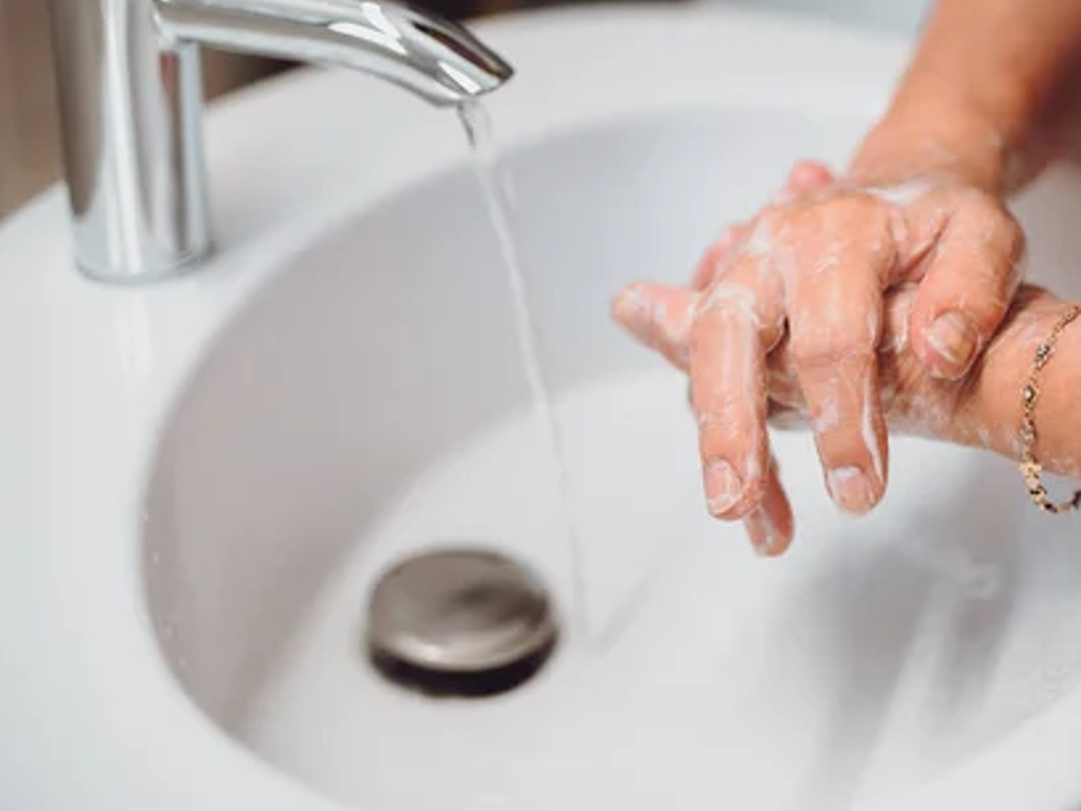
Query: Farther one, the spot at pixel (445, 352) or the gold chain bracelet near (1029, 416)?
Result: The spot at pixel (445, 352).
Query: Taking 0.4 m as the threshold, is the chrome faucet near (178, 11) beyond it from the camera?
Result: Yep.
